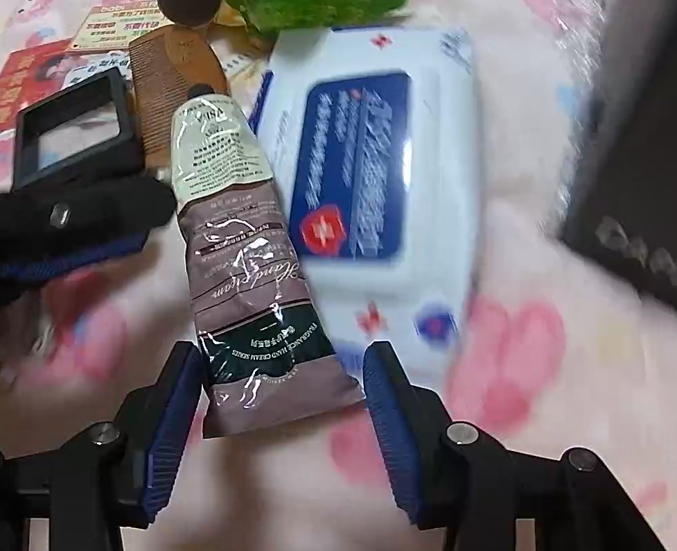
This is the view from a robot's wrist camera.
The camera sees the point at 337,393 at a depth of 12 centimetres.
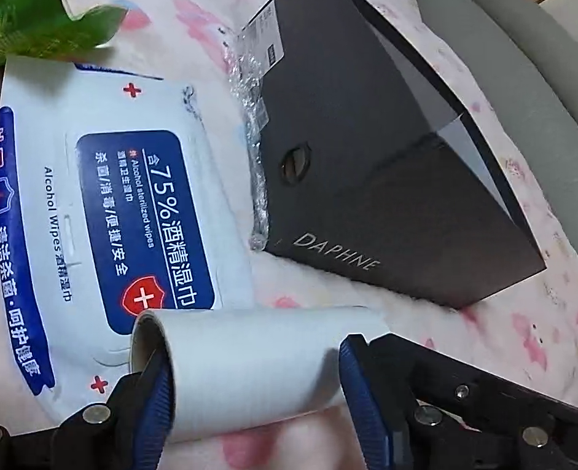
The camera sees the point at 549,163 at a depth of 80 centimetres.
